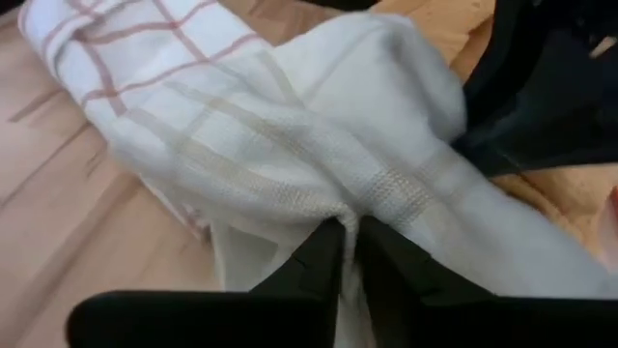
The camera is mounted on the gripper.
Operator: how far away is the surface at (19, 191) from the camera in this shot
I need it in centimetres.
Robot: approx. 17.1cm
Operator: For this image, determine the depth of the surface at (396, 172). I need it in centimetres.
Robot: approx. 10.4cm
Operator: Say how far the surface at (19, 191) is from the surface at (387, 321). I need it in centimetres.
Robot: approx. 20.6cm
